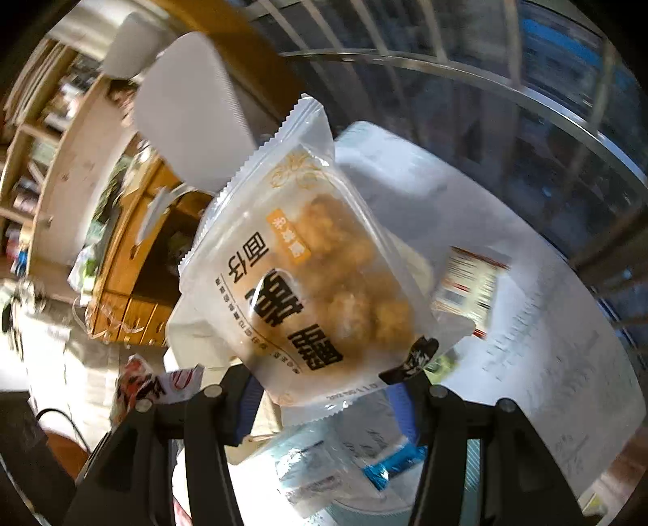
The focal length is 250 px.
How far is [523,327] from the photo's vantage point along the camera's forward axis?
0.191m

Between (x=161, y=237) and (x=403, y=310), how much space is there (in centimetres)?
163.2

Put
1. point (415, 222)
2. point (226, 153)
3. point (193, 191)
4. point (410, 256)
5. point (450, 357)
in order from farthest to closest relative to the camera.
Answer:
1. point (193, 191)
2. point (226, 153)
3. point (415, 222)
4. point (450, 357)
5. point (410, 256)

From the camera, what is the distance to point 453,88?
266 mm

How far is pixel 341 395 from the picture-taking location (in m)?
0.086

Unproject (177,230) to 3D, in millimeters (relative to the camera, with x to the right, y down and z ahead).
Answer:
(-922, -296, 1332)

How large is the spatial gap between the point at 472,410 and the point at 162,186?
1021mm

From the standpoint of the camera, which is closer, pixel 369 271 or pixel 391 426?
pixel 369 271

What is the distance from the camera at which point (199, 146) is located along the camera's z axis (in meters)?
0.550

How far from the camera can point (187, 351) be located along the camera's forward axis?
1.101 feet

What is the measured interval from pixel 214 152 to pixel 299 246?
656 mm

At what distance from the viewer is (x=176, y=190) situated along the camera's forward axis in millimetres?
745

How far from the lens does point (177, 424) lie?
2.40 inches

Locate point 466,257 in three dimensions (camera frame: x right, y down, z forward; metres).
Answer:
(0.145, -0.021, 0.223)

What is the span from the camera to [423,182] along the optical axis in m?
0.279

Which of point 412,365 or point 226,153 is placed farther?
point 226,153

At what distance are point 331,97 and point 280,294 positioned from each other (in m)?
0.721

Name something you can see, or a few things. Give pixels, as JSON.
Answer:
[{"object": "tree-patterned white tablecloth", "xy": [558, 323]}]
